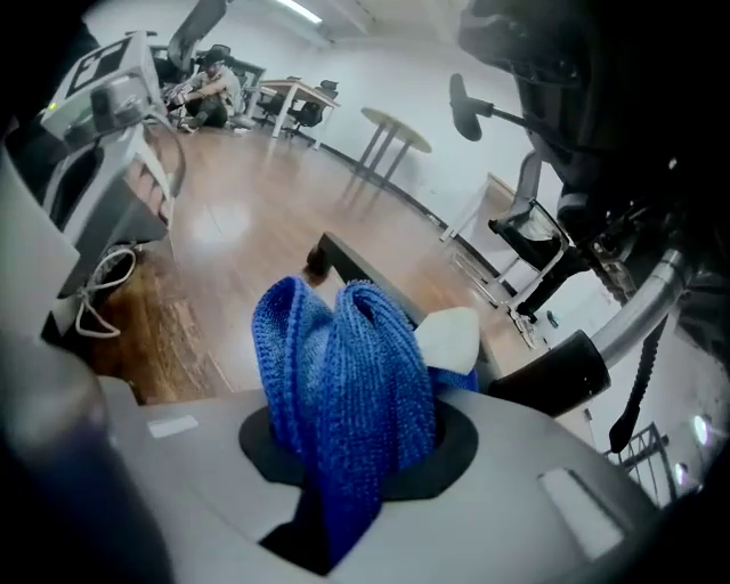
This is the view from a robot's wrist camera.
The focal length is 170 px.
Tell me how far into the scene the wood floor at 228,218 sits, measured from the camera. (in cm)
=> 34.3 cm
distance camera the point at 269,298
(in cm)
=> 7.9 cm
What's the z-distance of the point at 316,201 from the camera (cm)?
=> 68.3 cm
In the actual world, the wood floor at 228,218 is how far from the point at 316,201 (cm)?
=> 41.6 cm
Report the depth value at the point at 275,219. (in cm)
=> 43.7 cm
